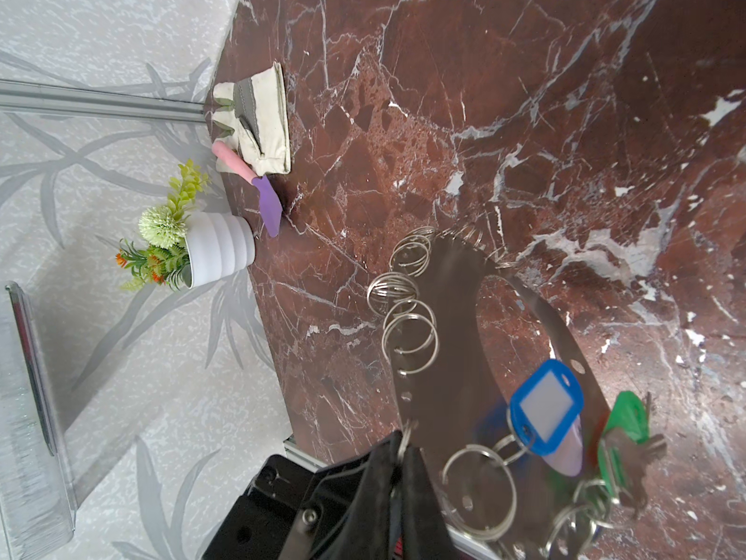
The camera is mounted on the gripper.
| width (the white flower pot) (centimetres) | 11.2 |
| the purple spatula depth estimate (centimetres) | 49.8 |
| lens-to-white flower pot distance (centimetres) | 56.3 |
